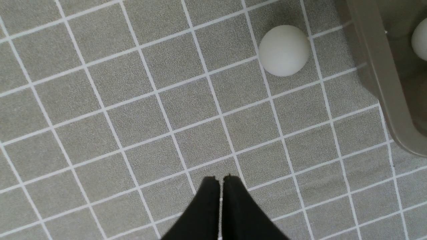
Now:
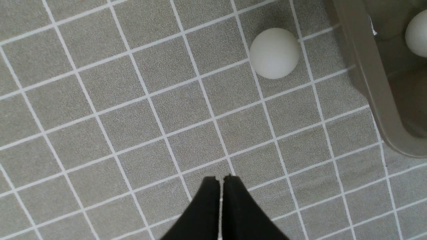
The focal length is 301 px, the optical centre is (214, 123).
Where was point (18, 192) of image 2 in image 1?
[25, 186]
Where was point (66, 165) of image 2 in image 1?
[73, 159]
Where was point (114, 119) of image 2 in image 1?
[122, 115]
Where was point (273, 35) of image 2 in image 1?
[282, 32]
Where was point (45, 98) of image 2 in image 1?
[54, 92]
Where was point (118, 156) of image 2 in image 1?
[126, 151]
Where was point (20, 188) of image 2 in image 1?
[27, 182]
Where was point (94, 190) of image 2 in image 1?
[100, 185]
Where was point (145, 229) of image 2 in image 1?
[150, 225]
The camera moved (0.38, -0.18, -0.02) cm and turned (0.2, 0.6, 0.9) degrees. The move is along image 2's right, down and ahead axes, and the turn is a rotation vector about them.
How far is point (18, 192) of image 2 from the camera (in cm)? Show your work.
Match in image 1: (25, 186)
Lens distortion: small
Corrected for the turn = (25, 186) rotated by (-0.2, -0.6, -0.9) degrees = (21, 191)
Disparity in x = 21 - 18 = 3 px, too small to triangulate
Depth by eye ≈ 27.3 cm
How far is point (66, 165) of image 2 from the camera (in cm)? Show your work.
Match in image 1: (73, 159)
Lens distortion: small
Corrected for the turn = (73, 159) rotated by (-0.2, -0.6, -0.9) degrees = (70, 162)
Disparity in x = 70 - 66 = 4 px, too small to triangulate
Depth by eye ≈ 27.1 cm
